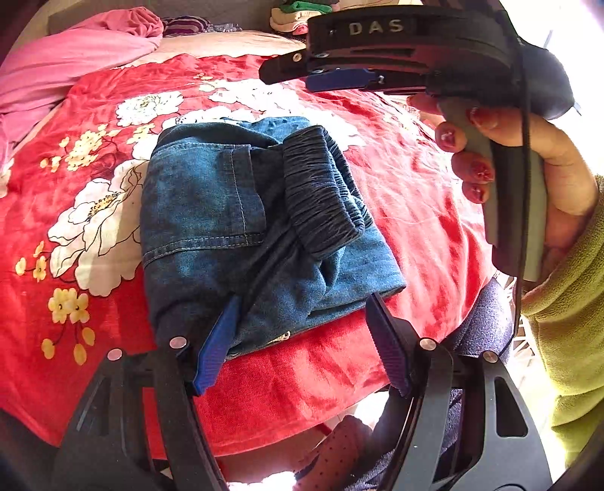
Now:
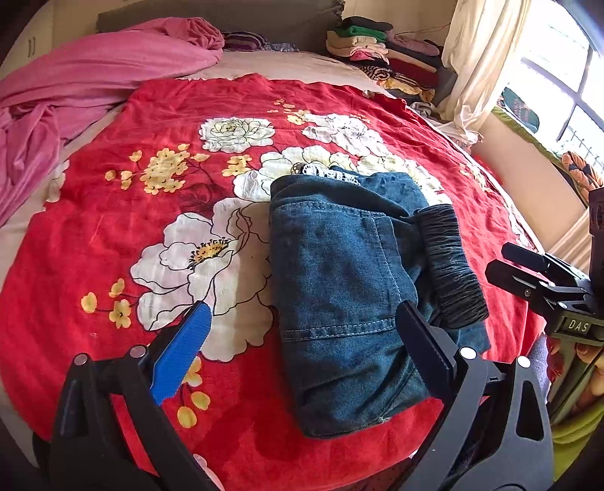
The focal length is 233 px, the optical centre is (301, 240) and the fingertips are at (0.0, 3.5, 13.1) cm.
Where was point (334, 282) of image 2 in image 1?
[178, 204]
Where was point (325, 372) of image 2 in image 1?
[167, 290]
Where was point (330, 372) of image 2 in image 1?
[171, 289]
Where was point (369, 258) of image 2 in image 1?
[216, 181]
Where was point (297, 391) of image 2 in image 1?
[152, 315]
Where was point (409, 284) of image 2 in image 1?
[257, 203]
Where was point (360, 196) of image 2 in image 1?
[229, 133]
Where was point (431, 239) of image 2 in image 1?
[290, 160]
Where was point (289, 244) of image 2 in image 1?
[152, 181]
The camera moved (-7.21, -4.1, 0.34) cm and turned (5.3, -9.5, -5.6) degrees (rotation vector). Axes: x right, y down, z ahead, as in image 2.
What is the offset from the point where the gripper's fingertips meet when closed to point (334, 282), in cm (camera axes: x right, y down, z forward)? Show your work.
In image 1: (178, 204)
Lens distortion: too large to triangulate
Depth: about 13.8 cm
Right of the camera = (x - centre x) * depth / focal length = (334 - 301) * 13.8 / 233 = 2.0 cm
Down from the camera = (y - centre y) * depth / focal length = (282 - 240) * 13.8 / 233 = 2.5 cm
Offset = (right, down, depth) - fingertips = (2.0, 2.5, 13.8) - (0.0, 3.5, 13.1) = (2.0, -1.0, 0.7) cm
Is that point where the fingertips would close? maybe
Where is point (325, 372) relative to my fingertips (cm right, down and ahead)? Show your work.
In image 1: (167, 290)
Lens distortion: too large to triangulate
Depth: about 11.3 cm
Right of the camera: about 1.3 cm
Down from the camera: about 7.2 cm
Offset = (right, down, depth) - fingertips = (1.3, 7.2, 11.3) - (0.0, 3.5, 13.1) = (1.3, 3.7, -1.8) cm
Is that point where the fingertips would close? no
